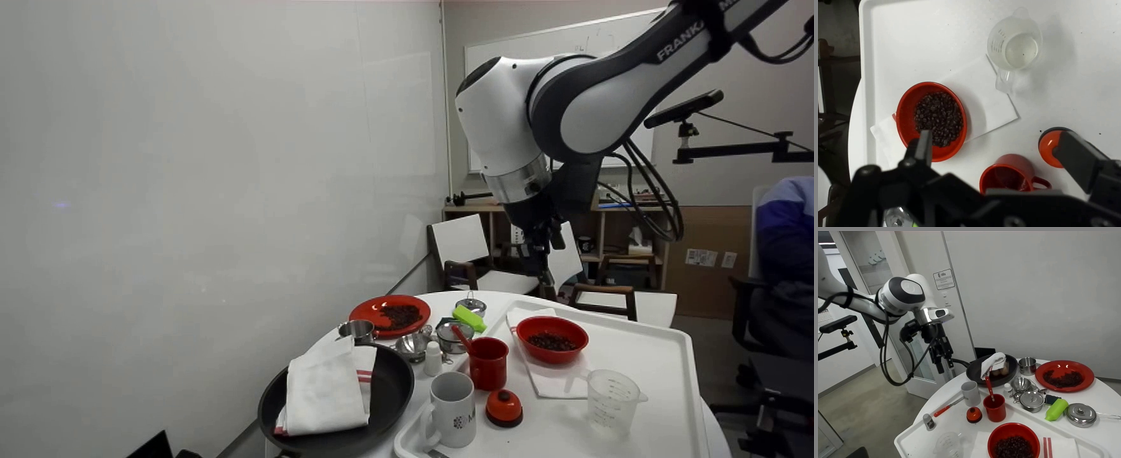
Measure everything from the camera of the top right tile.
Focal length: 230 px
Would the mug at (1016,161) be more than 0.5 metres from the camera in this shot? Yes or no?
No
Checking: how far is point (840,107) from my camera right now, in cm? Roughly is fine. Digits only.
177
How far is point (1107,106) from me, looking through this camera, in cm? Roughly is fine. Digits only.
40
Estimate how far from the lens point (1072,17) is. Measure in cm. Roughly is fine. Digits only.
41
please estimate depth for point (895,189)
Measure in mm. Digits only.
108
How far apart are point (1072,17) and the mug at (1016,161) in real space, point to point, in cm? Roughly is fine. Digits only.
27
